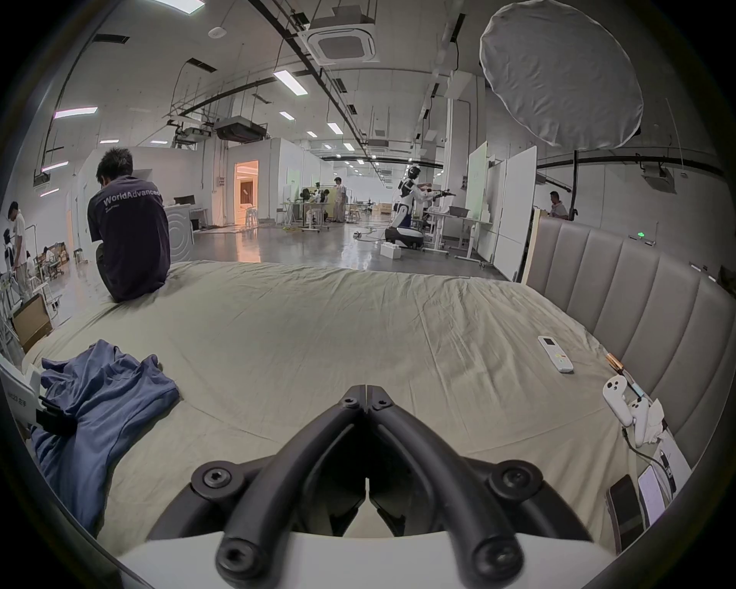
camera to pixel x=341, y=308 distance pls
The distance between the lens and pixel x=341, y=308 is 0.594 m.

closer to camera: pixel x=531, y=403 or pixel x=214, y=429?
Of pixel x=531, y=403 and pixel x=214, y=429, nearest the camera position is pixel x=214, y=429.

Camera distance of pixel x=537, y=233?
In this image, the depth of pixel x=537, y=233 is roughly 0.788 m.

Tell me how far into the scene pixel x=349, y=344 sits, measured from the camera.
From the lens, pixel x=349, y=344 is about 0.443 m away.

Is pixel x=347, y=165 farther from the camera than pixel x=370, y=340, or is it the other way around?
Looking at pixel x=347, y=165 and pixel x=370, y=340, the one further back is pixel x=347, y=165.

